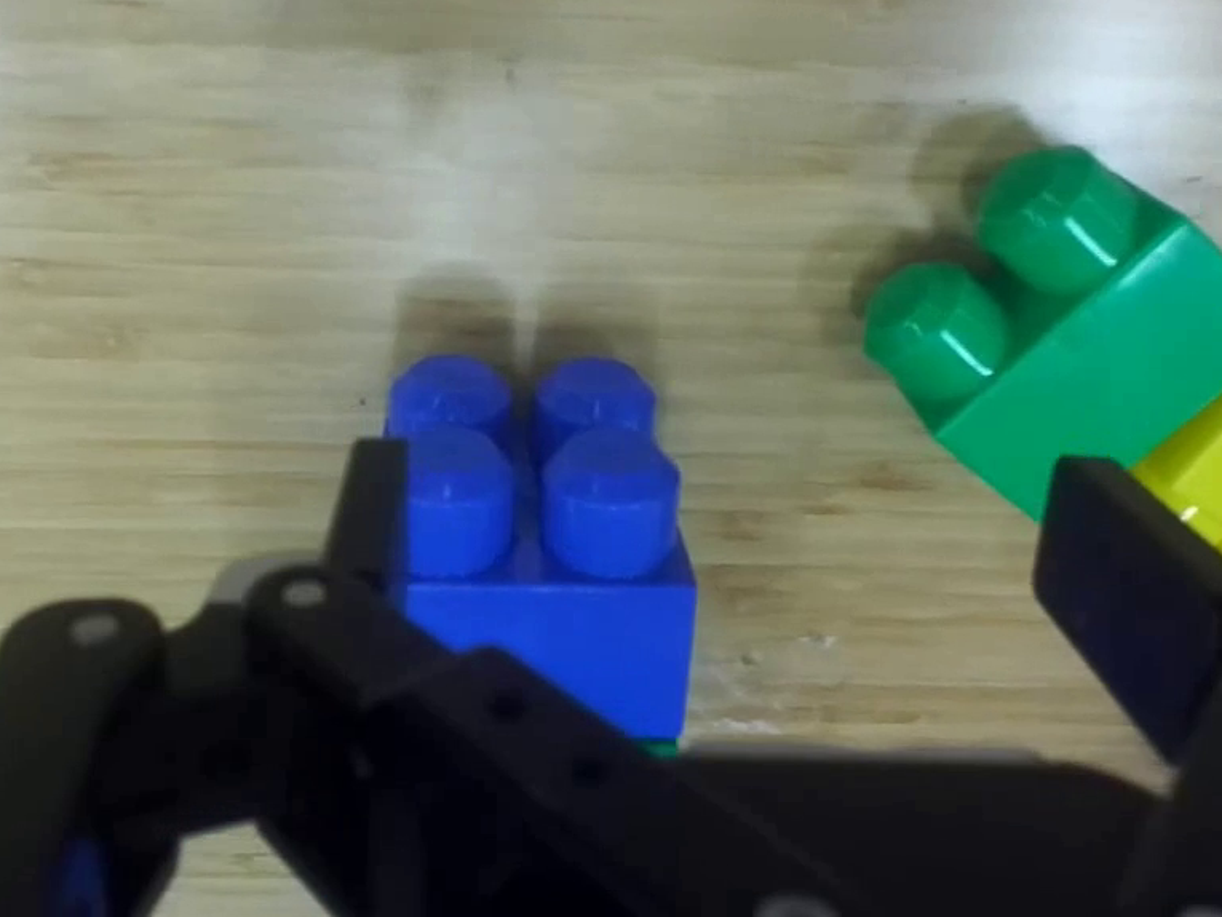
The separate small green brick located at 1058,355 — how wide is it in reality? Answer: I'd put it at 6.3 centimetres.
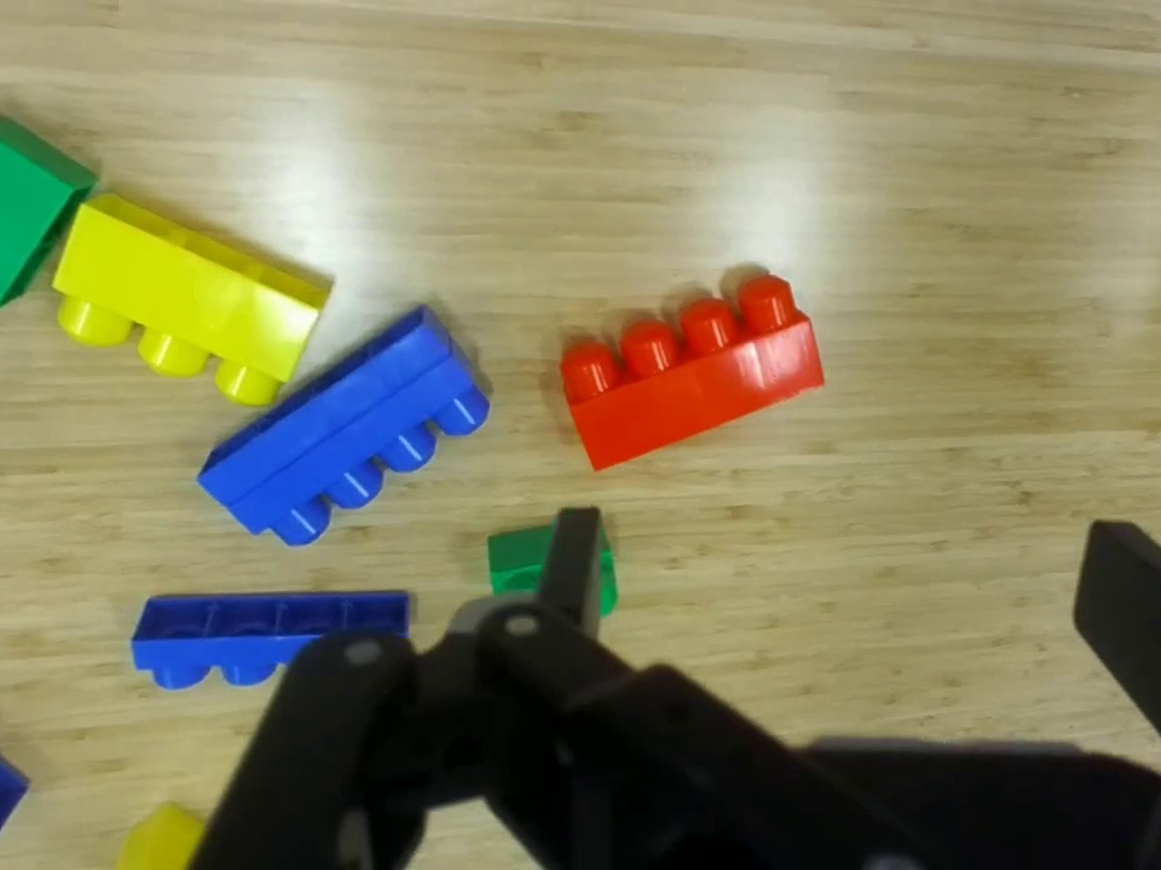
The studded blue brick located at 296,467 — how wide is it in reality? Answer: I'd put it at 6.0 centimetres.
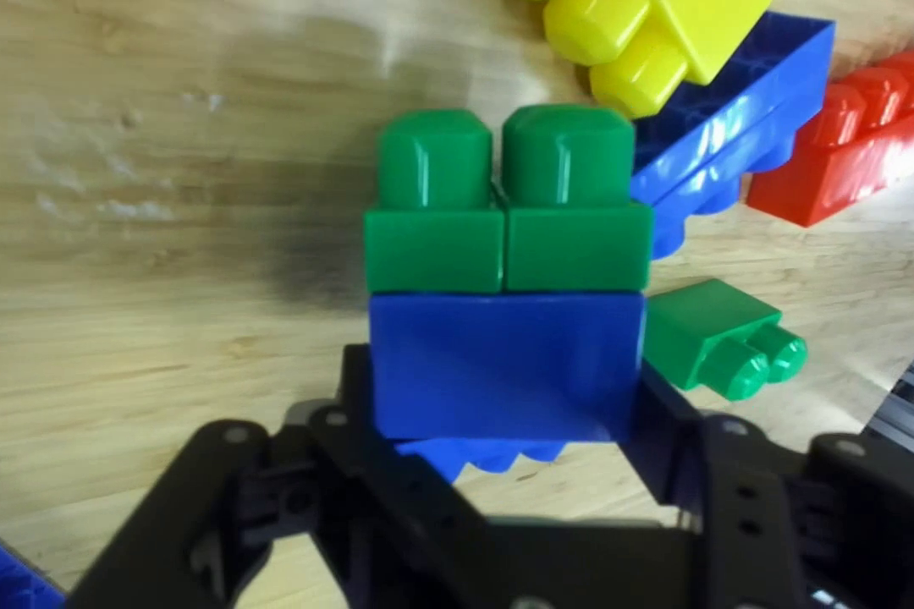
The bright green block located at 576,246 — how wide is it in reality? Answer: I'd put it at 1.9 centimetres.
